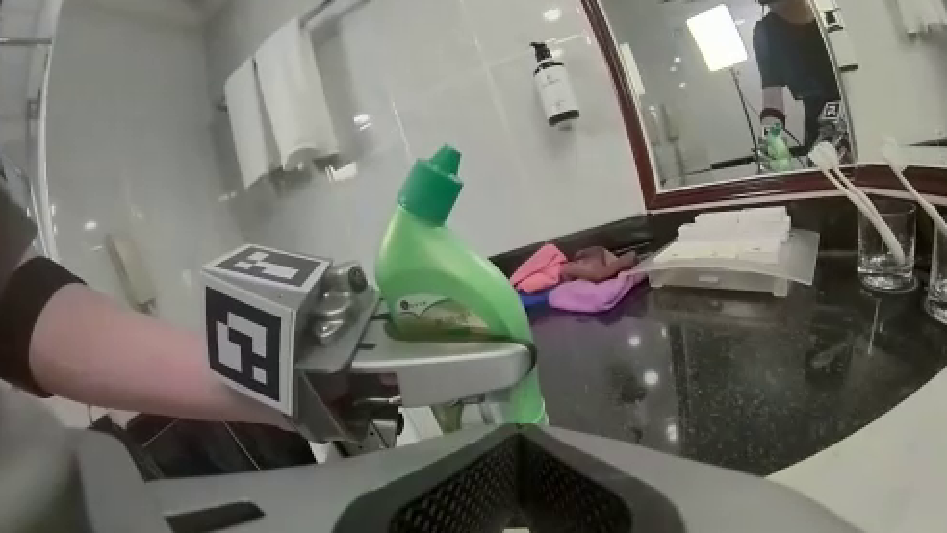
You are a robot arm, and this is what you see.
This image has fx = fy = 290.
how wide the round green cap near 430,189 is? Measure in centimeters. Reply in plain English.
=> Edge to edge, the round green cap near 430,189 spans 2.9cm.
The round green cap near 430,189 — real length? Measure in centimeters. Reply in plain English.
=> Based on the photo, the length of the round green cap near 430,189 is estimated at 4.4cm.
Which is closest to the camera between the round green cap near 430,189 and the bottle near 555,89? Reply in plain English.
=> Looking at the round green cap near 430,189 and the bottle near 555,89, the camera sits closer to the round green cap.
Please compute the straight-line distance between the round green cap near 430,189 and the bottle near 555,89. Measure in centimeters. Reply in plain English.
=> The 3D distance between the round green cap near 430,189 and the bottle near 555,89 comes to 45.8cm.
